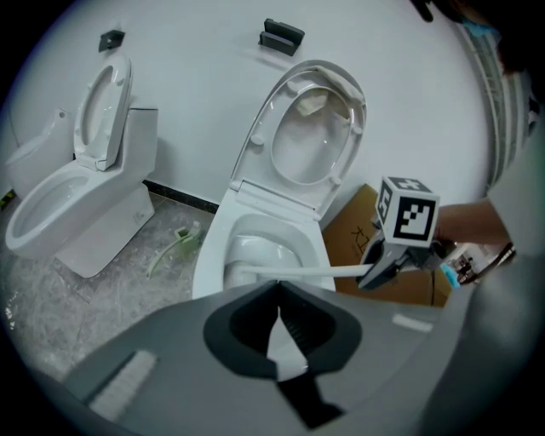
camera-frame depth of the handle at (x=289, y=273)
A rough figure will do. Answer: Estimated at 10 in.
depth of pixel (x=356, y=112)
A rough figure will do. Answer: Estimated at 12 in.
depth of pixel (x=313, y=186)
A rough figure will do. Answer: Estimated at 18 in.
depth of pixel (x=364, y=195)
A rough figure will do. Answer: Estimated at 27 in.
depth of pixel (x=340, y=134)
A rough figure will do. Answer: Estimated at 15 in.
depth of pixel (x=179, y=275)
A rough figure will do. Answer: Estimated at 20 in.
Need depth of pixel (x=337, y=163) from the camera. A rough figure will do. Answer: Somewhere near 16 in.
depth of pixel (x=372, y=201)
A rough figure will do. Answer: About 25 in from the camera.
